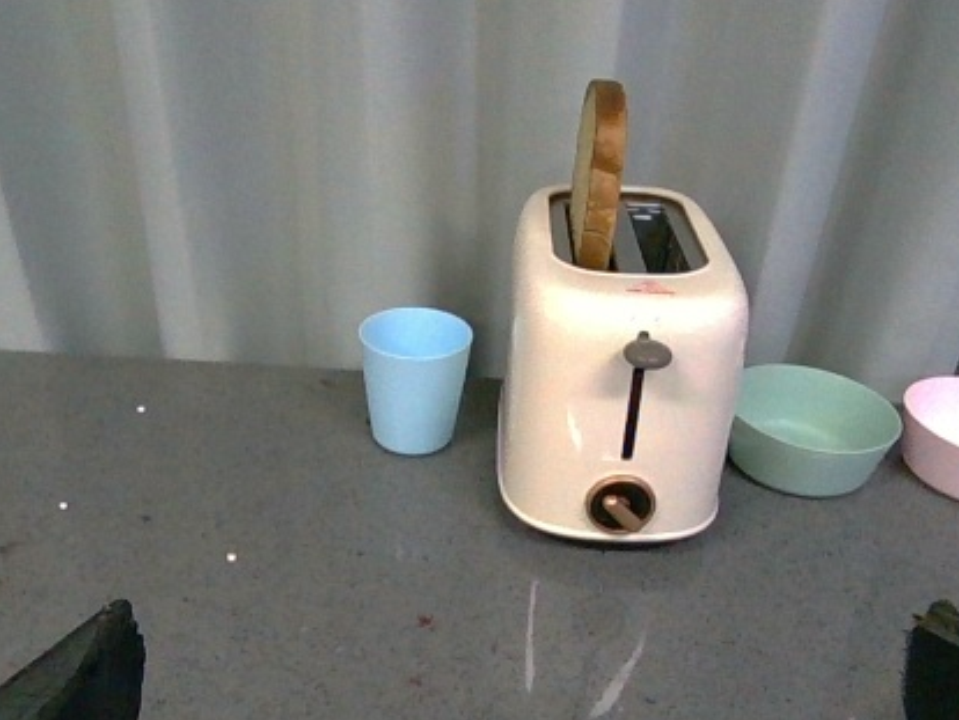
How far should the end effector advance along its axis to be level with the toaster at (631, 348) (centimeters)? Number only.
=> 35.0
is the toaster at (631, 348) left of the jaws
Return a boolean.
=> False
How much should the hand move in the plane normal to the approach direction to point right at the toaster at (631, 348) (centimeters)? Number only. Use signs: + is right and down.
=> 9.0, 12.3
